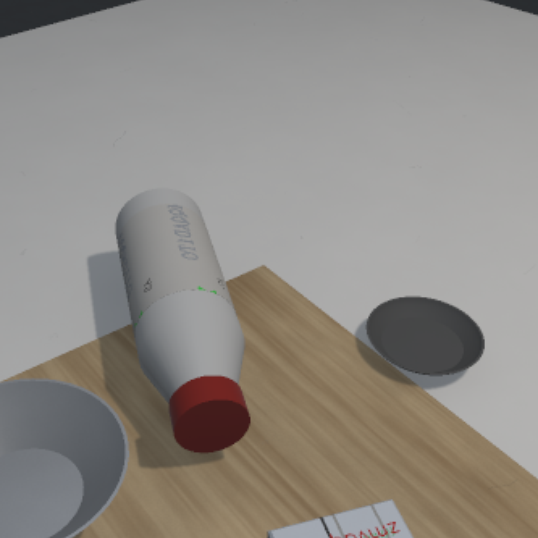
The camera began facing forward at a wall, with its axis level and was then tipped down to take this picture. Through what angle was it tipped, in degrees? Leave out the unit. 37
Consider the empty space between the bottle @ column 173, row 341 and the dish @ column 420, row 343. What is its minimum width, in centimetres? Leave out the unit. 6.3
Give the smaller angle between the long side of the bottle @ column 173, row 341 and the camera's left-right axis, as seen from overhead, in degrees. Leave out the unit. 75
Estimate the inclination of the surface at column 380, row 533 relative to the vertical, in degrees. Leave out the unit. 90
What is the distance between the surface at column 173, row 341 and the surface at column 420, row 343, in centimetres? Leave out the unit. 12.7
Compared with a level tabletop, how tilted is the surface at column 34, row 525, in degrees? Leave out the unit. 0
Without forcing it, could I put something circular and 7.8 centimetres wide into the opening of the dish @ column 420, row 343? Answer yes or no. No.
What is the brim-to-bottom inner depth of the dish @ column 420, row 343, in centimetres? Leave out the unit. 0.7
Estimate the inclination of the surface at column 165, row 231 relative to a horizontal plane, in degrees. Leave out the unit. 5
